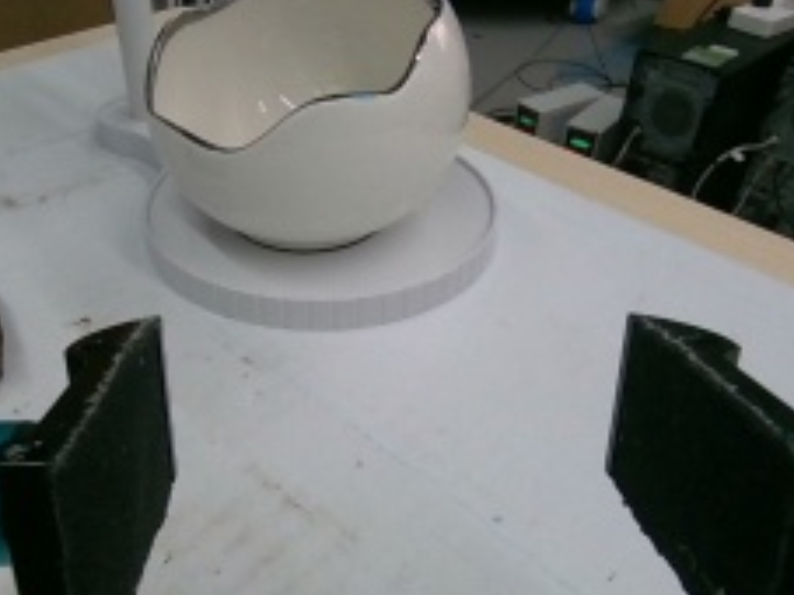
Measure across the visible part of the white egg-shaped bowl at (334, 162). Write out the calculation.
Physical span ≈ 12.4 cm
Opposite edges: (148, 120), (463, 120)
Apparent span = 463 - 148 = 315 px
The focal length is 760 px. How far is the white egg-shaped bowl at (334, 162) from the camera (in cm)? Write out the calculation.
Distance = focal length × physical span / apparent span = 760 × 12.4 / 315 = 29.9 cm
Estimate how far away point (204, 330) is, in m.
0.314
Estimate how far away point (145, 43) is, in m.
0.410
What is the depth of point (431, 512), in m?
0.245
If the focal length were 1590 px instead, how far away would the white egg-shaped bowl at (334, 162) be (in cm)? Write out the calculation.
Distance = focal length × physical span / apparent span = 1590 × 12.4 / 315 = 62.6 cm
